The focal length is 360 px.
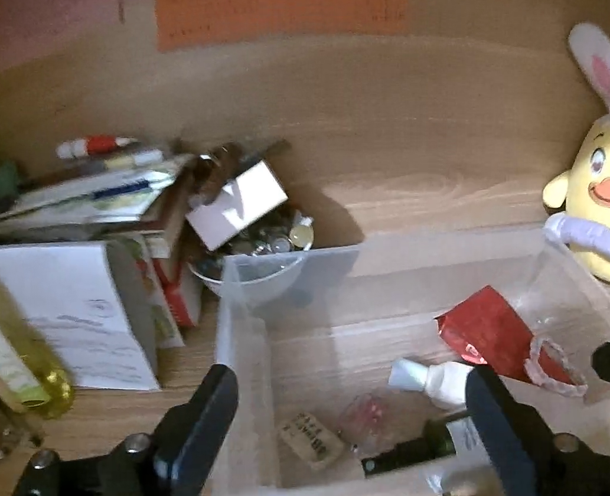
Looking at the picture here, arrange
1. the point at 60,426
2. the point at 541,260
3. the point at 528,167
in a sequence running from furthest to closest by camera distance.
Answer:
the point at 528,167 → the point at 541,260 → the point at 60,426

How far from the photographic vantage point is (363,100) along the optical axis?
30.0 centimetres

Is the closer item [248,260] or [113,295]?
[113,295]

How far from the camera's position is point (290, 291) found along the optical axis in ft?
0.864

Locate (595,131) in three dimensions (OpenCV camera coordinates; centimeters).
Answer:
(29.6, -13.1, 27.5)

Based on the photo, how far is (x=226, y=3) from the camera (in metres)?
0.240

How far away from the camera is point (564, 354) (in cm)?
22.6

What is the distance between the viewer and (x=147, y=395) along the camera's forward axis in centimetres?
24.5

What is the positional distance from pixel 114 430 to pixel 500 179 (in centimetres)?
43.8

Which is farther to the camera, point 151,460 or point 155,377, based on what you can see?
point 155,377

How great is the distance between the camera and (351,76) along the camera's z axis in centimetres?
28.7

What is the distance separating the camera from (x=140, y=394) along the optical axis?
0.246 m

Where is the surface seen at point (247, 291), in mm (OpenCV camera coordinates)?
(-42, 31, 259)

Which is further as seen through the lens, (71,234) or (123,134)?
(123,134)

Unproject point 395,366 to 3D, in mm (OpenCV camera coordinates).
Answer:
(58, 77, 224)

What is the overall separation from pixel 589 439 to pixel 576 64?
36.6 centimetres

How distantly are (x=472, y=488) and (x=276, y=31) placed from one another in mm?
358

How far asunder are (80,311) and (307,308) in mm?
167

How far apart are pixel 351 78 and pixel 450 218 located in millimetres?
189

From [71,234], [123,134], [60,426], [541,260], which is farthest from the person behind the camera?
[123,134]

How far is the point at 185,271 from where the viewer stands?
279 millimetres

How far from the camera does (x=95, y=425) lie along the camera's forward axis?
0.728 feet

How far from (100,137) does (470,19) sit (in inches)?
13.60
